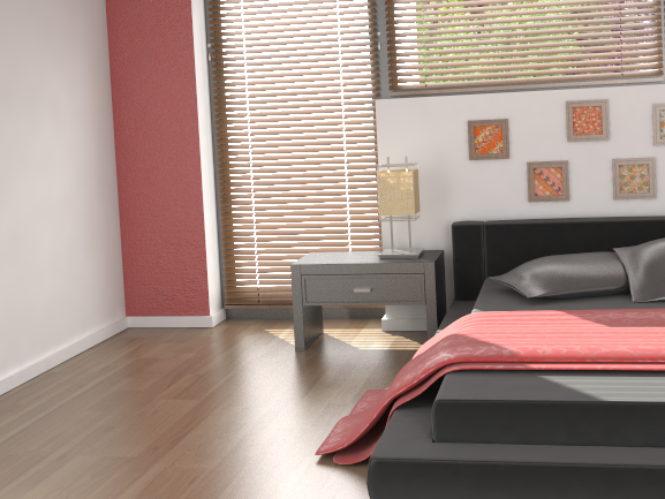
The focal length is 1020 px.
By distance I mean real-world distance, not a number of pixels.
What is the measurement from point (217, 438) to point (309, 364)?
3.46 ft

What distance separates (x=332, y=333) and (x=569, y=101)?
5.53 ft

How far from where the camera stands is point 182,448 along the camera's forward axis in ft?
12.0

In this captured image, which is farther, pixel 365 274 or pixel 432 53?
pixel 432 53

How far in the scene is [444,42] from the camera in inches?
213

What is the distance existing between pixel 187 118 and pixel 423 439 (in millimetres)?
3011

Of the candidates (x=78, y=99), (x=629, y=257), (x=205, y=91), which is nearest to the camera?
(x=629, y=257)

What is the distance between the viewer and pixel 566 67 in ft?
17.4

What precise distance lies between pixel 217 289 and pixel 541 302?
213 cm

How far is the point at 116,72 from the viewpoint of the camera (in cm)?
560

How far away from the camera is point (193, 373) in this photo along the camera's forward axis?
4678 mm

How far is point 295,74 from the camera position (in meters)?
5.56

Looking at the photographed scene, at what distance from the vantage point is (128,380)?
461 cm

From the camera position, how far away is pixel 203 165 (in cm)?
560

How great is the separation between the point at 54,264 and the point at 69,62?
1033 mm

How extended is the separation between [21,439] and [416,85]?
275 centimetres

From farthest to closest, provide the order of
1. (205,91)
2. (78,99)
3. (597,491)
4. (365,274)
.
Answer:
(205,91), (78,99), (365,274), (597,491)

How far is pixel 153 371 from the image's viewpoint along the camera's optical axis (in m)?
4.76

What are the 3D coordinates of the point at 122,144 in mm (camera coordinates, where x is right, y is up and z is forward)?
(-1166, 583, 5648)

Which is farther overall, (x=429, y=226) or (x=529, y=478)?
(x=429, y=226)

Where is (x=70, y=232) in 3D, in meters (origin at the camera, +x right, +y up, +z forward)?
(-1.32, 0.09, 5.15)

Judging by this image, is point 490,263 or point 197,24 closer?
point 490,263

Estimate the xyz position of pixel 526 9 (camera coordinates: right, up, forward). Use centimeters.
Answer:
(102, 126, 531)
